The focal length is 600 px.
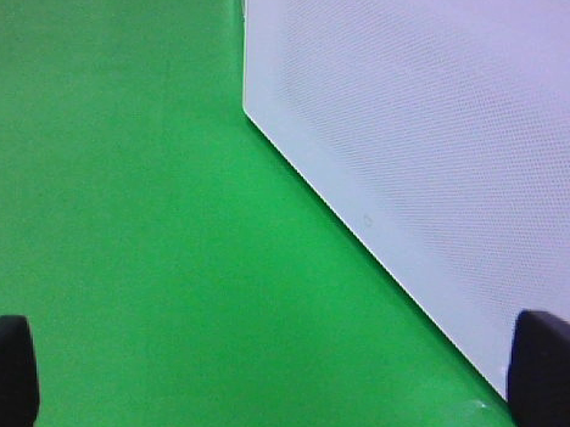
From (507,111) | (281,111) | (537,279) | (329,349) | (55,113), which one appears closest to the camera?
(507,111)

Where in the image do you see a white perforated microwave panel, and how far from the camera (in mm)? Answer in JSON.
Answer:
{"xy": [459, 119], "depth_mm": 327}

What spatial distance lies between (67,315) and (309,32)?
0.26 meters

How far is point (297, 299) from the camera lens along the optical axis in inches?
17.26

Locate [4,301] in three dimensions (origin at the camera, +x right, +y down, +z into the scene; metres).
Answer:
(-0.198, 0.062, 0.425)

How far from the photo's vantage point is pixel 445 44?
1.030 feet

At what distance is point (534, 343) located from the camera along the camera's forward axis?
0.369ft

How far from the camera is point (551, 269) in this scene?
1.033ft

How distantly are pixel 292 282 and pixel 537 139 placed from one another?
21.4 cm

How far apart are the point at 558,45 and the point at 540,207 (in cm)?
8.2

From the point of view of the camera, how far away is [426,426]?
38.5 centimetres

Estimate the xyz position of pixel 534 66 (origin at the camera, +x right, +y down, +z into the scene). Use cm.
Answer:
(11.3, -6.7, 27.5)

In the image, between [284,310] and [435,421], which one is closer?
[435,421]

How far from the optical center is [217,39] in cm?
63.6

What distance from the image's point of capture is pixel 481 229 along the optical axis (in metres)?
0.35

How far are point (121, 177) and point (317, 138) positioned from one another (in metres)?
0.17

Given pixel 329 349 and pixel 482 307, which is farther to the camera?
pixel 329 349

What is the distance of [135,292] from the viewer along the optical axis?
435 mm
